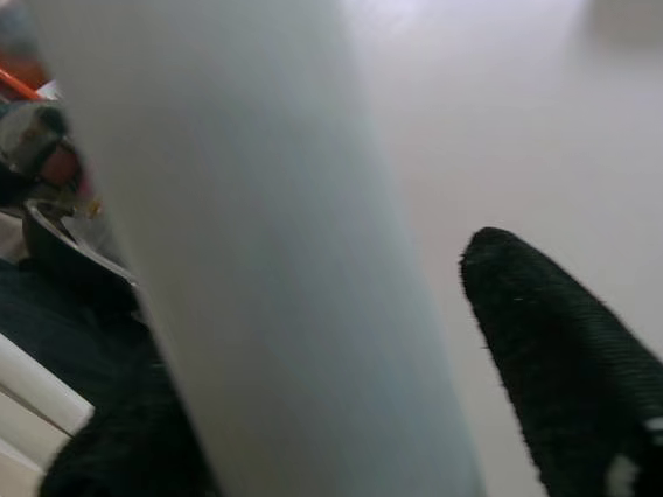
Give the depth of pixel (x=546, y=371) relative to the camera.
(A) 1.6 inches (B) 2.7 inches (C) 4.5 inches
B
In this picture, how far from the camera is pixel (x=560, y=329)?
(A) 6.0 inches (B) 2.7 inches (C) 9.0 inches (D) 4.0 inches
B
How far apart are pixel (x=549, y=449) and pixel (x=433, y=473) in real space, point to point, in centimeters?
1.7 centimeters
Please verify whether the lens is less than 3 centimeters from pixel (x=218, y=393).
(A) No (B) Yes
A
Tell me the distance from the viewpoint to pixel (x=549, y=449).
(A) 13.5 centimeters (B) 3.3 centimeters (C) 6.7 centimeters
C
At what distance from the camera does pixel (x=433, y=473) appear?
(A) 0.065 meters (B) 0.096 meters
A
